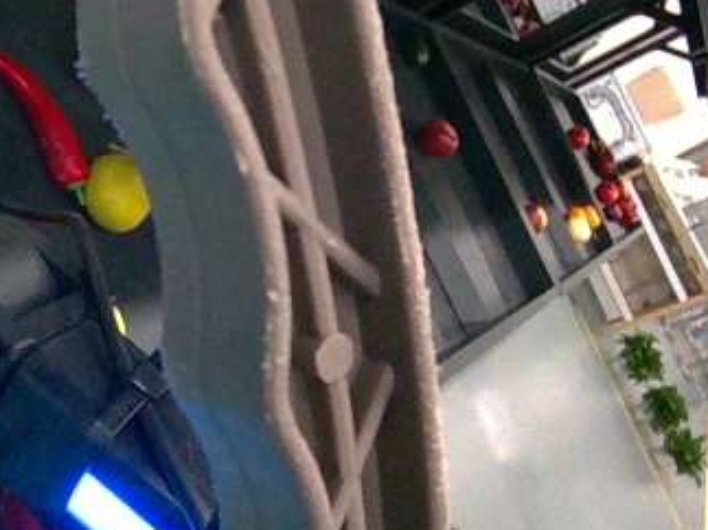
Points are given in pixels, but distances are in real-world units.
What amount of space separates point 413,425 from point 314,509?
0.037 ft

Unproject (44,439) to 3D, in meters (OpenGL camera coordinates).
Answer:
(-0.099, -0.056, -0.268)

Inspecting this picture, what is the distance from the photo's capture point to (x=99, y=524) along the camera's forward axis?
27.4cm

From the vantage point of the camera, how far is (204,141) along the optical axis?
6.2 centimetres

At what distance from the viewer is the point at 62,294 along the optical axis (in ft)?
1.02

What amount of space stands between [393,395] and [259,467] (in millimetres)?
13

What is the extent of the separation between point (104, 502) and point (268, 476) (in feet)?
0.76

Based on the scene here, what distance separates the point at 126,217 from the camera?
74.5cm

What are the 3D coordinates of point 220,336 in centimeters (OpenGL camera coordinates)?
(-1.0, -0.5, -6.4)

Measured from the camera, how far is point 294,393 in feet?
0.21

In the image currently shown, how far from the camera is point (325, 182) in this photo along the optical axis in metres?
0.07

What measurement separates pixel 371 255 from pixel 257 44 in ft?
0.06

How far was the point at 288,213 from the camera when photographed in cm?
6.4

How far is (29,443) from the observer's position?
0.878 ft

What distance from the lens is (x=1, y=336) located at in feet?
0.86

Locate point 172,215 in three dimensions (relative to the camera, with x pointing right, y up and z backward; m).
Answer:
(-0.014, 0.004, -0.065)

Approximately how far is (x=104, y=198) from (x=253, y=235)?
0.70 metres
